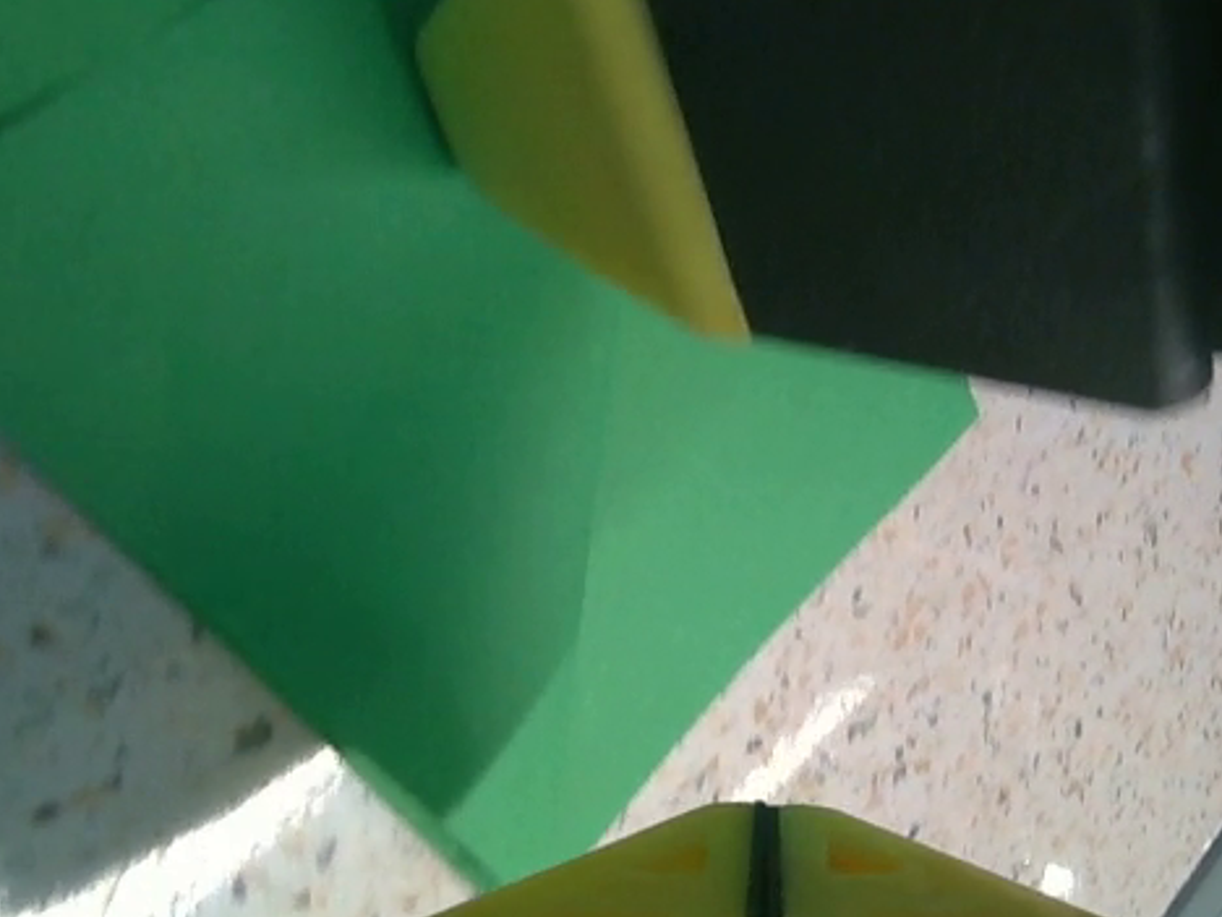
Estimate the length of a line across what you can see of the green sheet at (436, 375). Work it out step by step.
Physical span: about 9.5 cm
Edge pixels: (99, 72), (746, 655)
Span in the image = sqrt((746 - 99)^2 + (655 - 72)^2) = 871 px
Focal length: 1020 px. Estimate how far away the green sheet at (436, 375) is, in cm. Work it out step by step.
Depth = focal length * physical span / span in the image = 1020 * 9.5 / 871 = 11.1 cm
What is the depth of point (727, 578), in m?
0.133
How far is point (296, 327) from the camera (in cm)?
9.3
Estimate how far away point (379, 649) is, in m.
0.105
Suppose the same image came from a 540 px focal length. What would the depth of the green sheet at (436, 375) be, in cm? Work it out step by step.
Depth = focal length * physical span / span in the image = 540 * 9.5 / 871 = 5.9 cm
